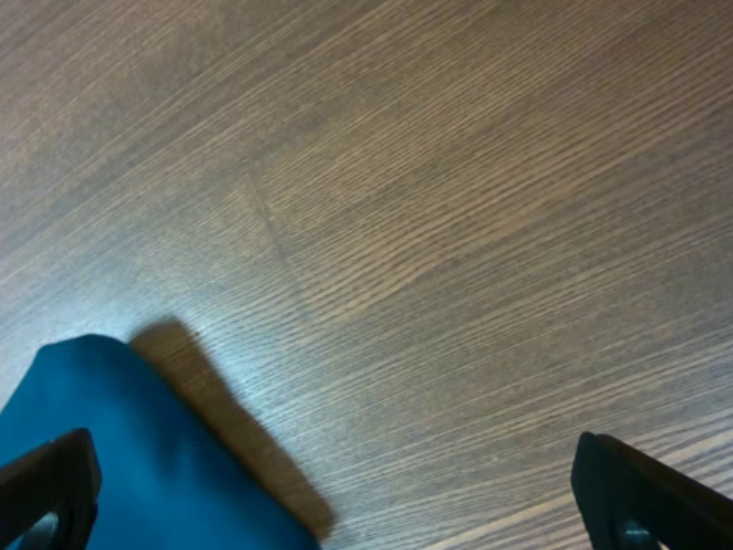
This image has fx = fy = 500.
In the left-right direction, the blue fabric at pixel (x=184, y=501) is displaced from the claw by 8.6 centimeters left.
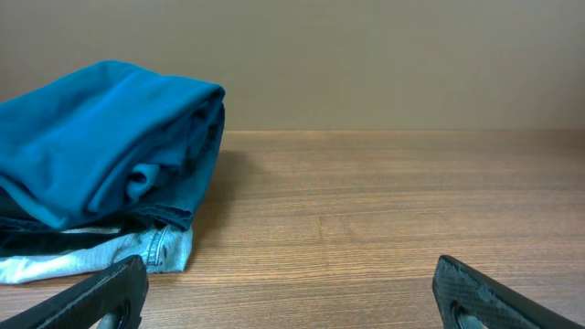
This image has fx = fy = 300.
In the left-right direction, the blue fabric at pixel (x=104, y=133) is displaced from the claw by 18.8 centimeters left.
